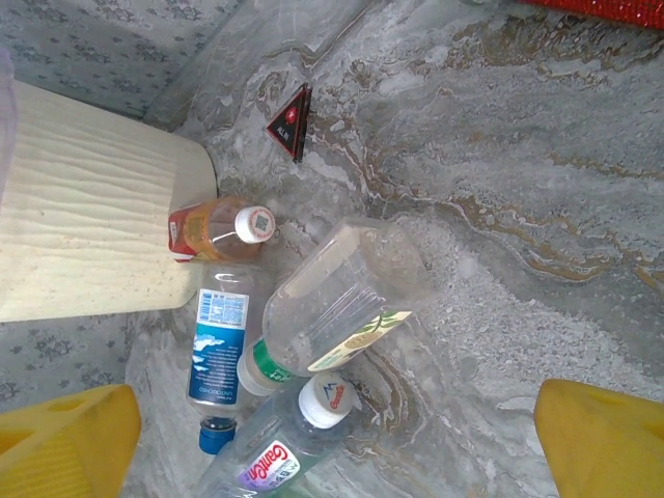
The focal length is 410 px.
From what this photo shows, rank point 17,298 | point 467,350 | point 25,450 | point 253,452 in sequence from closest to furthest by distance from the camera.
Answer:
1. point 25,450
2. point 467,350
3. point 253,452
4. point 17,298

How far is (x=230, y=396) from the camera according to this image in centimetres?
32.5

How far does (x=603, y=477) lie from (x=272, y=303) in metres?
0.216

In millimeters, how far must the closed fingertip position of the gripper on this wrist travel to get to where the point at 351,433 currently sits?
209

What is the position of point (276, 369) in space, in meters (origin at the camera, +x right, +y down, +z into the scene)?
(-0.039, 0.083, 0.279)

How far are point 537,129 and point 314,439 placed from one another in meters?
0.220

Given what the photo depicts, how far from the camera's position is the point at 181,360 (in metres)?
0.501

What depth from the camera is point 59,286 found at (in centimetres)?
37.0

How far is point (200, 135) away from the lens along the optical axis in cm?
51.6

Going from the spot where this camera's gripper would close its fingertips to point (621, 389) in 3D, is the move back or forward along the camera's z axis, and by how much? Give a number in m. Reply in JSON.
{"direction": "forward", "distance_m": 0.076}

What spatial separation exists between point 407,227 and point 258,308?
0.482 feet

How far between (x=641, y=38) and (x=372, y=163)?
6.23 inches

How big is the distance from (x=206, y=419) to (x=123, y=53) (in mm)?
544

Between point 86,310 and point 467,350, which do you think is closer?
point 467,350

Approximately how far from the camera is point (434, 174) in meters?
0.249

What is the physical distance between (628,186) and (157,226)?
38.7 cm

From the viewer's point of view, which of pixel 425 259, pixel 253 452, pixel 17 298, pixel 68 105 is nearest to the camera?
pixel 425 259

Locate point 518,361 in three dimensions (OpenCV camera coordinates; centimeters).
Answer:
(9.3, 5.6, 20.2)

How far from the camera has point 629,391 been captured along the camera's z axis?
16.7 cm

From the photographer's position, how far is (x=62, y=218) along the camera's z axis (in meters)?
0.348

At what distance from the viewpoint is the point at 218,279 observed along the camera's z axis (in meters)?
0.326

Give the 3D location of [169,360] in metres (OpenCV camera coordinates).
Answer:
(-0.214, 0.145, 0.526)

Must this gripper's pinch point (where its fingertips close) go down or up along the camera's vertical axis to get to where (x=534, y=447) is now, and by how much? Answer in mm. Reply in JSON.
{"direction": "down", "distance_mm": 60}

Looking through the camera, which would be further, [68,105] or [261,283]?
[68,105]

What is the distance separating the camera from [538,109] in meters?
0.205

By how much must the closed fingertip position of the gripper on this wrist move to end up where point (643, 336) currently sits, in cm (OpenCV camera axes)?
(12.7, 0.1, 7.2)

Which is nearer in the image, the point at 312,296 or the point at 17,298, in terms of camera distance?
the point at 312,296
